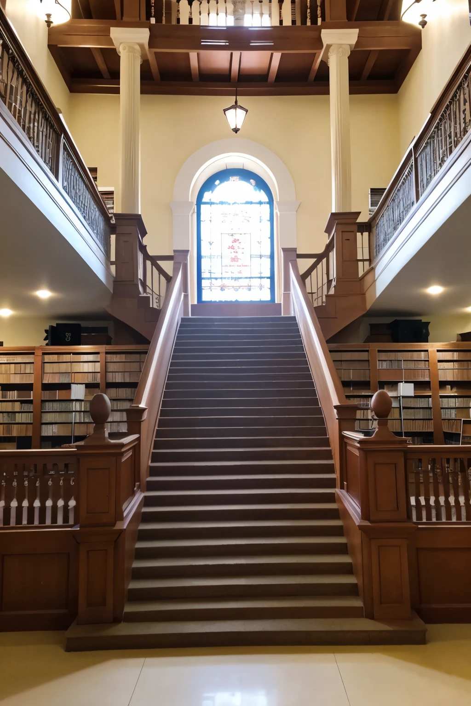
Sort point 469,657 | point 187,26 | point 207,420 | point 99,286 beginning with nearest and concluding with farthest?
point 469,657
point 207,420
point 99,286
point 187,26

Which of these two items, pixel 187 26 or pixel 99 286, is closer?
pixel 99 286

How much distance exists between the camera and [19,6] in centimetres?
769

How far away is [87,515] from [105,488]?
206mm

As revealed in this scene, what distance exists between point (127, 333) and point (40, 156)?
170 inches

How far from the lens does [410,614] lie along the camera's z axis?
354 centimetres

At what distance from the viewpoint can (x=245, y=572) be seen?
3.92 meters

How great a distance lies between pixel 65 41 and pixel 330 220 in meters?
5.45

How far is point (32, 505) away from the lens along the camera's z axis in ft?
12.6

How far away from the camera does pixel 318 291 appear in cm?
970

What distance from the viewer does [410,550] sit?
3746 mm

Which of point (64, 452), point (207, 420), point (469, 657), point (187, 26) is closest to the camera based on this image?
point (469, 657)

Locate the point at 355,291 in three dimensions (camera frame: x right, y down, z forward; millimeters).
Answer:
(1765, -905, 7941)

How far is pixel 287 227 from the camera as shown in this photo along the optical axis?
10375mm

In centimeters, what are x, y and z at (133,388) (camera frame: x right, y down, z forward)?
(-155, 54, 818)

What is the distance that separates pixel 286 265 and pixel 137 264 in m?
2.40

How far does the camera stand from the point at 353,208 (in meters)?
10.1

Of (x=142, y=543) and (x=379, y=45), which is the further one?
(x=379, y=45)

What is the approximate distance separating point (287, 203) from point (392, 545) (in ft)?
26.0

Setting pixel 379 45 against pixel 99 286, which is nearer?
pixel 99 286

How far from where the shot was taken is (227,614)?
3.59 metres

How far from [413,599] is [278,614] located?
0.95m

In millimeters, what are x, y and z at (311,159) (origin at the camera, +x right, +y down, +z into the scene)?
(1479, -3759, 10477)
